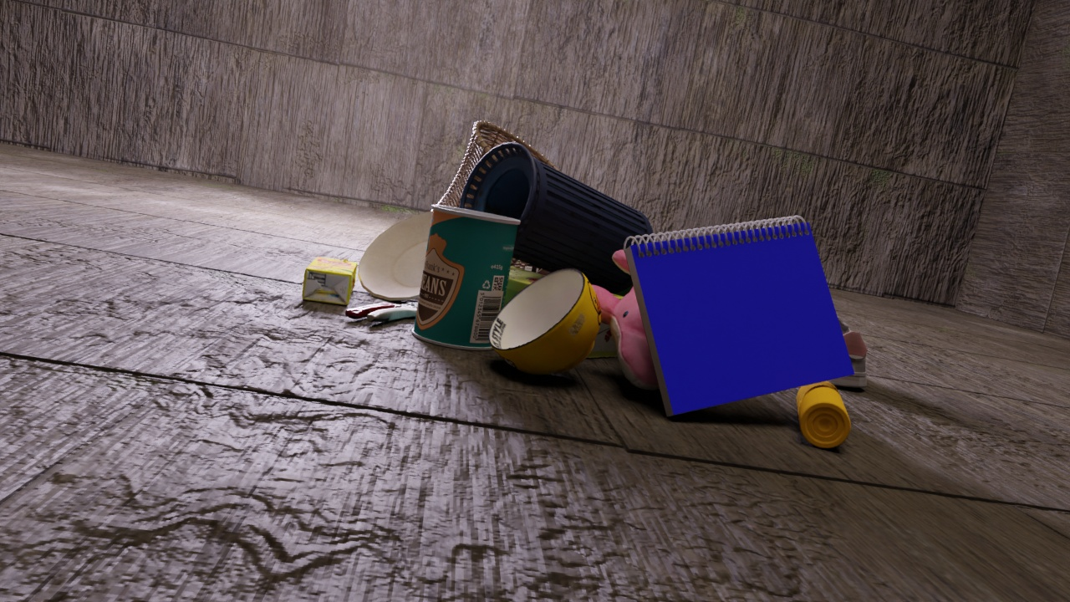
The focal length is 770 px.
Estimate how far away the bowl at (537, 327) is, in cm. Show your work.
Edges: (492, 323), (600, 322)
True size ~ 11.0 cm
Apparent size = sqrt((600 - 492)**2 + (323 - 322)**2) = 108 px
Depth = focal length * true size / apparent size = 770 * 11.0 / 108 = 78.4 cm
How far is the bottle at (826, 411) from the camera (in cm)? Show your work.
Edges: (824, 381), (824, 448)
True size ~ 6.6 cm
Apparent size = 448 - 381 = 67 px
Depth = focal length * true size / apparent size = 770 * 6.6 / 67 = 75.9 cm
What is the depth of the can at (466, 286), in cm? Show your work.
Edges: (475, 210), (452, 348)
True size ~ 15.7 cm
Apparent size = sqrt((475 - 452)**2 + (348 - 210)**2) = 140 px
Depth = focal length * true size / apparent size = 770 * 15.7 / 140 = 86.3 cm
